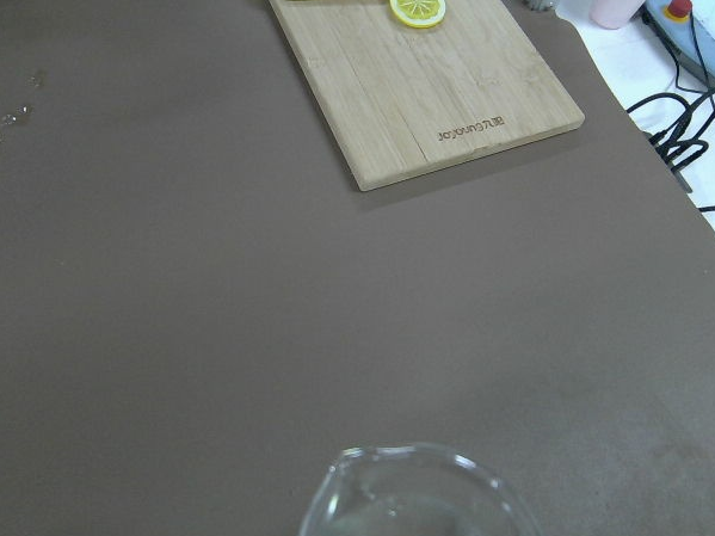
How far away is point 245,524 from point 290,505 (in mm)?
32

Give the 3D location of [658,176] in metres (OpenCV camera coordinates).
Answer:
(0.292, -0.089, 0.533)

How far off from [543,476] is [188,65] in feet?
1.575

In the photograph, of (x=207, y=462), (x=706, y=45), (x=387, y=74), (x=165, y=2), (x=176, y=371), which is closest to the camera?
(x=207, y=462)

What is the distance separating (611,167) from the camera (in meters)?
0.532

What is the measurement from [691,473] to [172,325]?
15.99 inches

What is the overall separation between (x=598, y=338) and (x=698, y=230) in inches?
6.36

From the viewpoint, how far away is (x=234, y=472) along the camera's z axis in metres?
0.380

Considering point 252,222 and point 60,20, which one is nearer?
point 252,222

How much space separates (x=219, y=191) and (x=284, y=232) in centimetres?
6.9

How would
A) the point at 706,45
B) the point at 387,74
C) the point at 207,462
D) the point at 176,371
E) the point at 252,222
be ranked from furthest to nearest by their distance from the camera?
the point at 706,45, the point at 387,74, the point at 252,222, the point at 176,371, the point at 207,462

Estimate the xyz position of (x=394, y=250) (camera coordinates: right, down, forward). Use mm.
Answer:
(32, -15, 470)

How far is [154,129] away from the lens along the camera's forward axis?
0.499 meters

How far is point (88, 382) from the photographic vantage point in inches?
15.60

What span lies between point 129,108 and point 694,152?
0.591 meters

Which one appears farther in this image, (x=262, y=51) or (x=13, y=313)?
(x=262, y=51)

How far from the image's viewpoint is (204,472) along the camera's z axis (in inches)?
14.89

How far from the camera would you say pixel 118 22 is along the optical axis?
0.552m

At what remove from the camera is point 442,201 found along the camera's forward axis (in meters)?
0.497

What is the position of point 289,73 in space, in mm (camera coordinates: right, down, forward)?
(-67, -193, 546)

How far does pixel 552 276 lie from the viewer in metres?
0.474

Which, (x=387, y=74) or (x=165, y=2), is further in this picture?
(x=165, y=2)

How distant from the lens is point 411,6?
566mm
